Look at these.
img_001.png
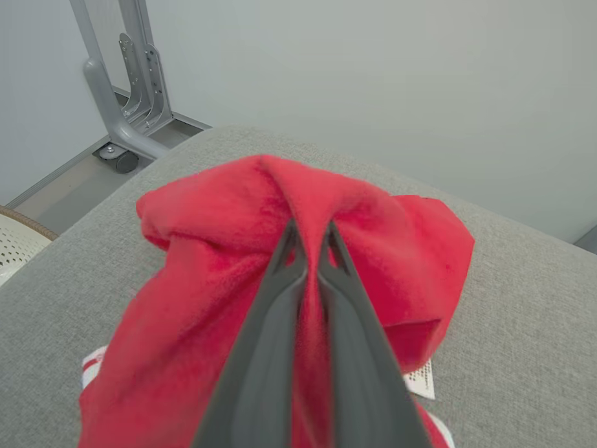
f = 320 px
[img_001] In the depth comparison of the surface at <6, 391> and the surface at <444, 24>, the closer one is the surface at <6, 391>.
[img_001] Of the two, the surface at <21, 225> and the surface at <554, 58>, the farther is the surface at <21, 225>.
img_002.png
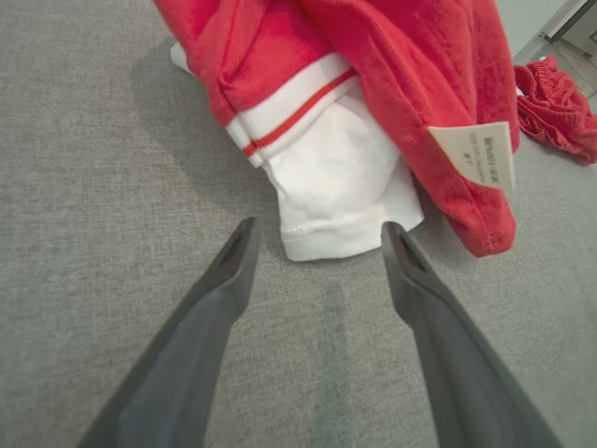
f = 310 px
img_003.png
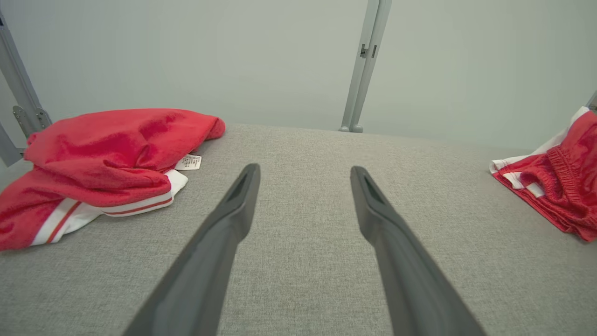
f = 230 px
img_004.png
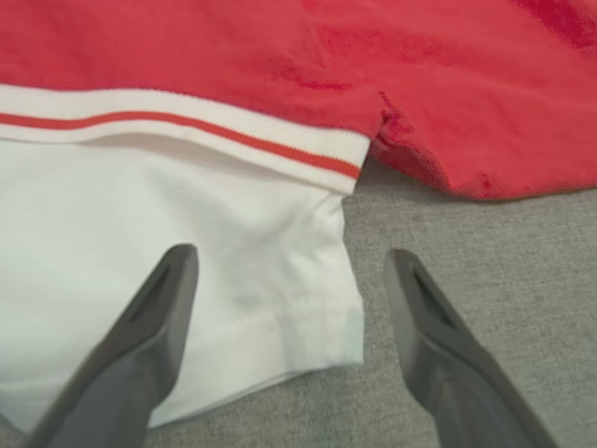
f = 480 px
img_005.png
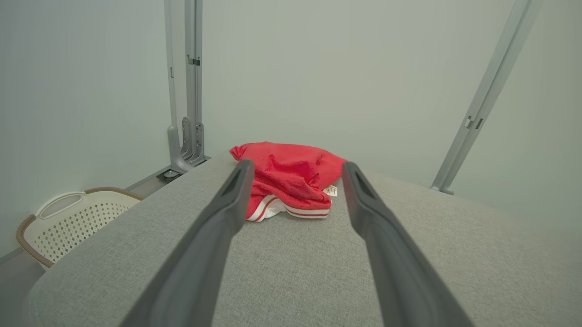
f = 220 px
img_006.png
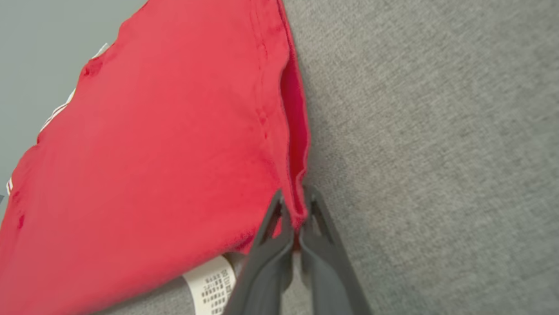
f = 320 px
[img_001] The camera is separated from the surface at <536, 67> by 40cm.
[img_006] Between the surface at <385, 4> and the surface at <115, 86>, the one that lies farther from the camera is the surface at <115, 86>.
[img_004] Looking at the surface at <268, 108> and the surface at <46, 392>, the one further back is the surface at <268, 108>.
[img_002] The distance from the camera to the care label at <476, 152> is 10cm.
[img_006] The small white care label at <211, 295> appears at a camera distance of 12cm.
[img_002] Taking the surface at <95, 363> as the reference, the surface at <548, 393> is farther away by 7cm.
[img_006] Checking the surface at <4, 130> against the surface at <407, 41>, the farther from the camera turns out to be the surface at <4, 130>.
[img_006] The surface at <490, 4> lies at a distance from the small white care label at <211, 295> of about 14cm.
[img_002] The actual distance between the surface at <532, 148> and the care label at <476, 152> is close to 26cm.
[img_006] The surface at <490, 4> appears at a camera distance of 10cm.
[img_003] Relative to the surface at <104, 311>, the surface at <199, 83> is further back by 50cm.
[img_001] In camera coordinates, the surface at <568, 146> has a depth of 45cm.
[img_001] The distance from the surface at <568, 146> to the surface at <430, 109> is 21cm.
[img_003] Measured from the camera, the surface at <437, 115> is 79cm away.
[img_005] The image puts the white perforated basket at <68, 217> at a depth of 54cm.
